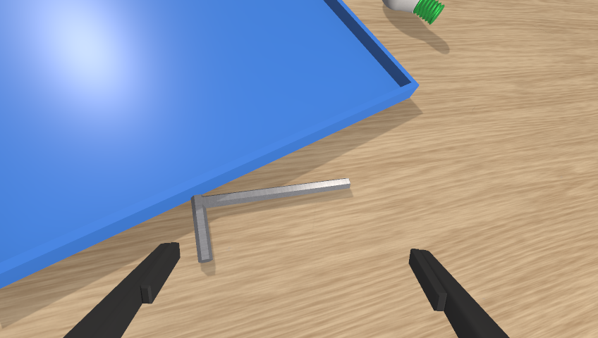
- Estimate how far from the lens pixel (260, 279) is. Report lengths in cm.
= 13
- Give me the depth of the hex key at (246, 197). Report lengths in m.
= 0.14
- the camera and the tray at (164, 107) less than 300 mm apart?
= Yep.
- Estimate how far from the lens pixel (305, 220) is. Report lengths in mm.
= 141
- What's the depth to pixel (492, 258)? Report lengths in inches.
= 6
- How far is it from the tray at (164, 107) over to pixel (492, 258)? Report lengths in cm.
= 16
